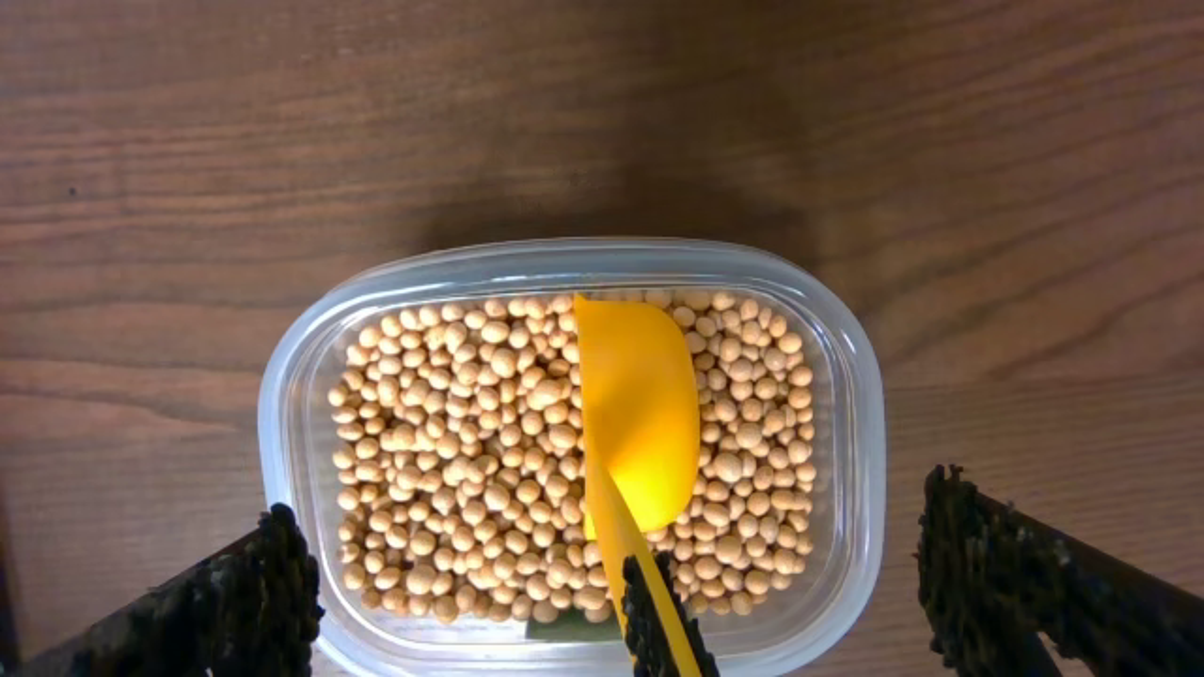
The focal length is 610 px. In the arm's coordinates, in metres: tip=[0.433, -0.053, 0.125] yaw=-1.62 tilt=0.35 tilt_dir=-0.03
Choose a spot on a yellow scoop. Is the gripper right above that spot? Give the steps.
Yellow scoop: pixel (636, 367)
Where the gripper would land: (598, 471)
Offset right in the image ≈ 0.009 m
Offset up in the image ≈ 0.022 m
Image right, in the arm's axes = (cos(yaw), sin(yaw)) = (cos(-1.62), sin(-1.62)) = (-0.049, -0.999)
Image up, in the arm's axes = (-sin(yaw), cos(yaw)) = (0.999, -0.049)
Move = offset right · image right + offset up · image up = 0.009 · (-0.049, -0.999) + 0.022 · (0.999, -0.049) = (0.022, -0.010) m
Goal = tip + move = (0.433, -0.053) + (0.022, -0.010) = (0.455, -0.063) m
Distance to move = √(0.022² + (-0.010)²) = 0.024 m
Lined up (within 0.02 m)? 0.024 ≥ 0.02, so no
